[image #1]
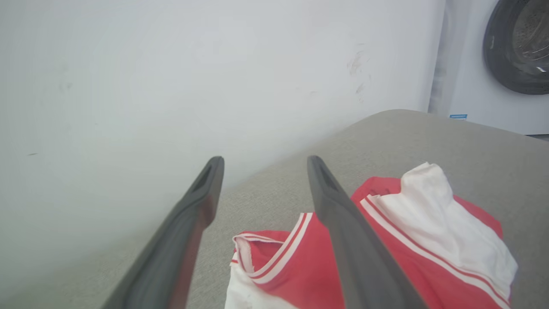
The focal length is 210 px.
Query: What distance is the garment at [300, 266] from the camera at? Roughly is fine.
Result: The camera is separated from the garment at [300, 266] by 219 mm.
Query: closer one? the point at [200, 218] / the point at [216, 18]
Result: Comparing the point at [200, 218] with the point at [216, 18], the nearer to the camera is the point at [200, 218].
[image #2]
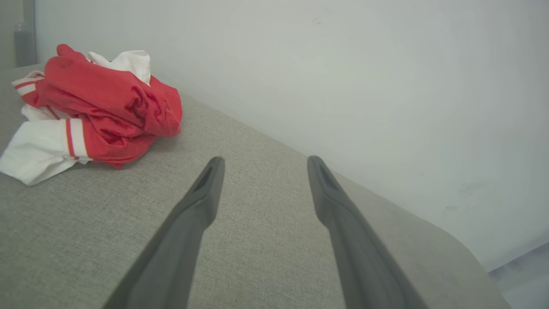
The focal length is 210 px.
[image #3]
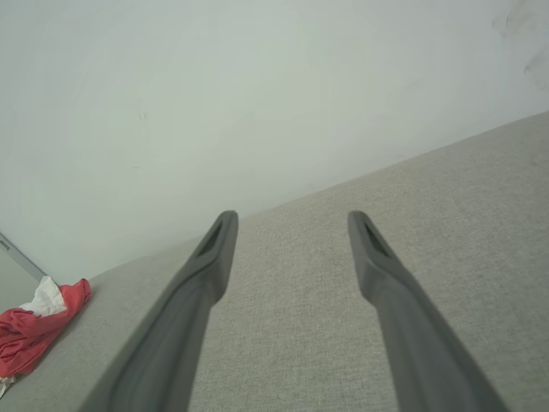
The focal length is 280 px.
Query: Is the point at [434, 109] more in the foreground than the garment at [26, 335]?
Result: no
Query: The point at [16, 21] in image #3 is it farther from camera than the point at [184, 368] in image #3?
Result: yes
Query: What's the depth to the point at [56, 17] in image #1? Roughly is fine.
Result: The distance from the camera to the point at [56, 17] in image #1 is 314 mm.
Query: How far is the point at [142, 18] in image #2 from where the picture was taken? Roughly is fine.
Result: The point at [142, 18] in image #2 appears at a camera distance of 529 mm.
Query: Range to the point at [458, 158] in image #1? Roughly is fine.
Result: The camera sees the point at [458, 158] in image #1 at a depth of 378 mm.
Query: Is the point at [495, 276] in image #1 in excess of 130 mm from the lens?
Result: yes
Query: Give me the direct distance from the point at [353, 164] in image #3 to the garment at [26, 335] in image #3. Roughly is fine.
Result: The Euclidean distance from the point at [353, 164] in image #3 to the garment at [26, 335] in image #3 measures 649 mm.
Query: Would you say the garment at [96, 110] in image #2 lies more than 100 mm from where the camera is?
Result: yes
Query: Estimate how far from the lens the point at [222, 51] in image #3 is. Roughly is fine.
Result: The camera is separated from the point at [222, 51] in image #3 by 540 mm.
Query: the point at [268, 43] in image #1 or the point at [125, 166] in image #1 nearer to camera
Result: Of the point at [125, 166] in image #1 and the point at [268, 43] in image #1, the one nearer the lens is the point at [125, 166] in image #1.
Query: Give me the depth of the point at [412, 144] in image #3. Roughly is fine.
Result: The z-distance from the camera to the point at [412, 144] in image #3 is 563 mm.
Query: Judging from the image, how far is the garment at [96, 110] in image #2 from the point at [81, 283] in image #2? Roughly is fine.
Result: The estimated distance from the point at [81, 283] in image #2 to the garment at [96, 110] in image #2 is 160 mm.
